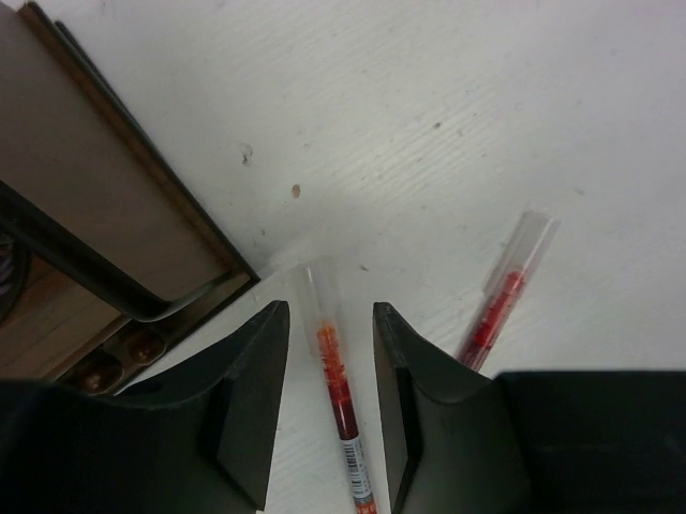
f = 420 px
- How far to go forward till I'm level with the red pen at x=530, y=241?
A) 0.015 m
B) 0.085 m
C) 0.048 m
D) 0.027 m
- C
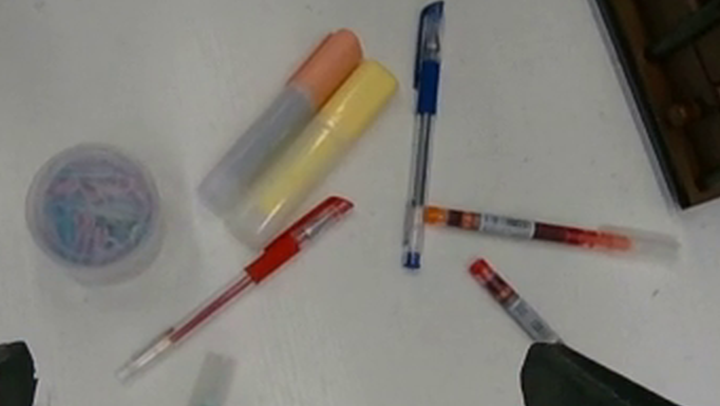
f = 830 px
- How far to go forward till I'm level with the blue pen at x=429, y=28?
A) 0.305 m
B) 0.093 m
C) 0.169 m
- A
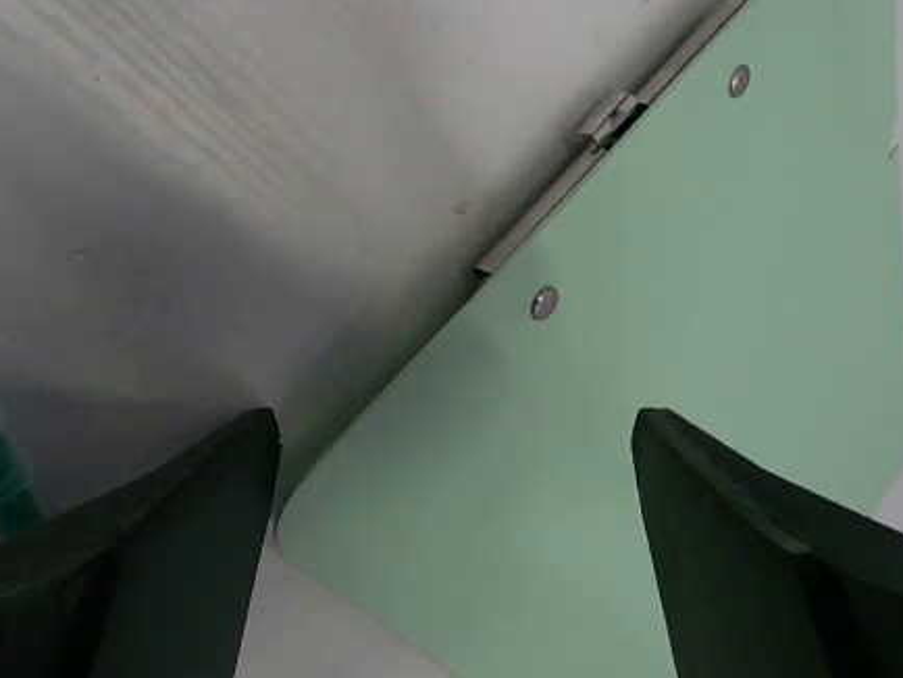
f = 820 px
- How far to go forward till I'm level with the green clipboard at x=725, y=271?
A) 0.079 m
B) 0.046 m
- A
